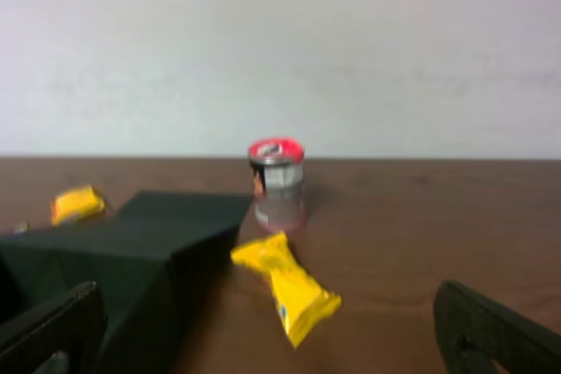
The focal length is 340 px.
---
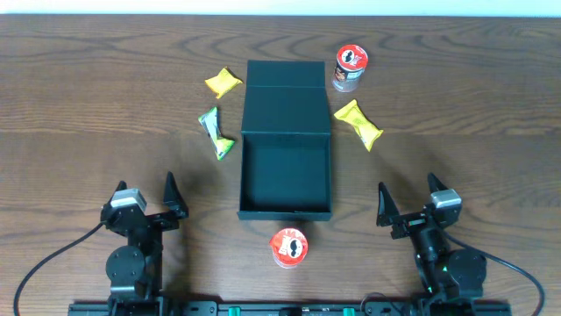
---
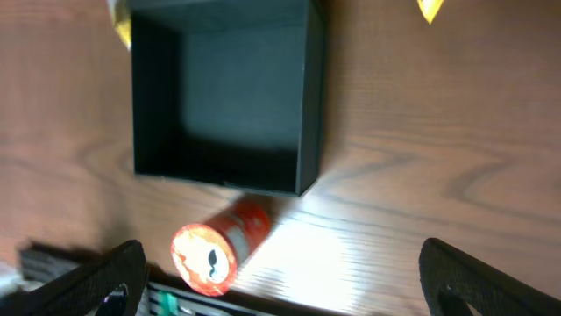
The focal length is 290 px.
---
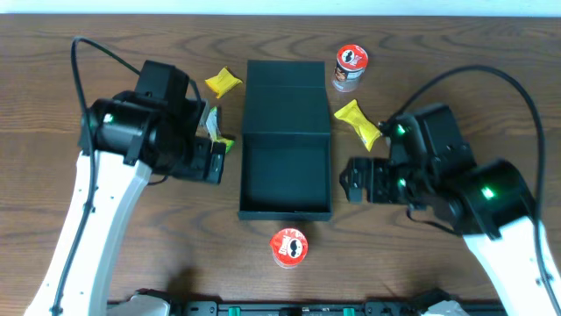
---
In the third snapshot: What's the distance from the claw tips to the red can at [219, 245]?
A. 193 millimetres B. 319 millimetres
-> A
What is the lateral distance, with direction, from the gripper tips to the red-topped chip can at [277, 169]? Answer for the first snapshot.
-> Right: 13 millimetres
